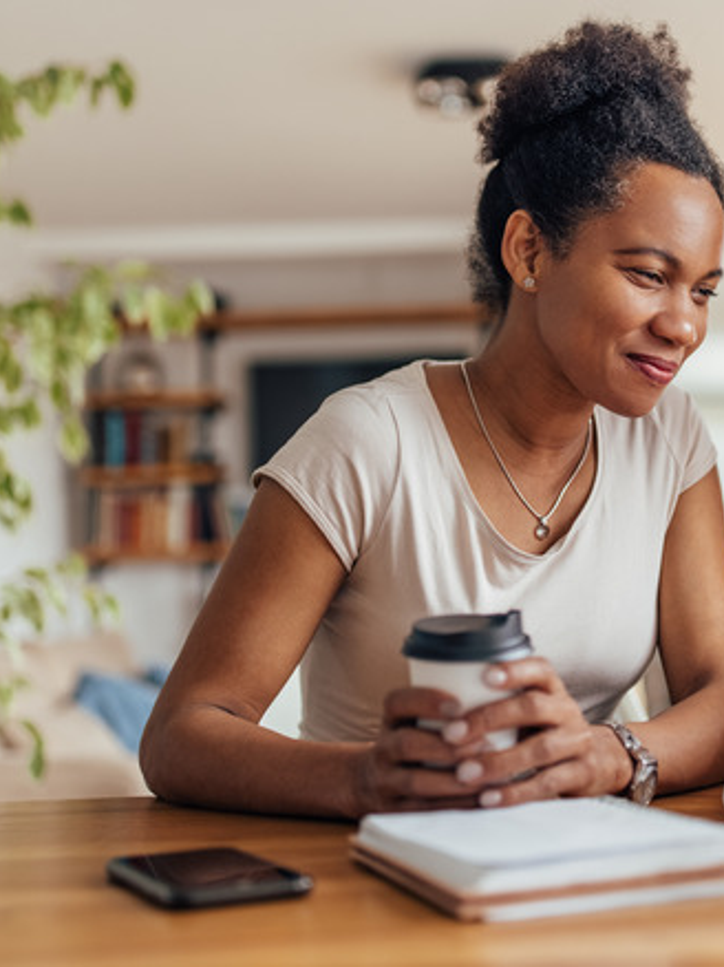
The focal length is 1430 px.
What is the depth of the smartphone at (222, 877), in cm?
86.8
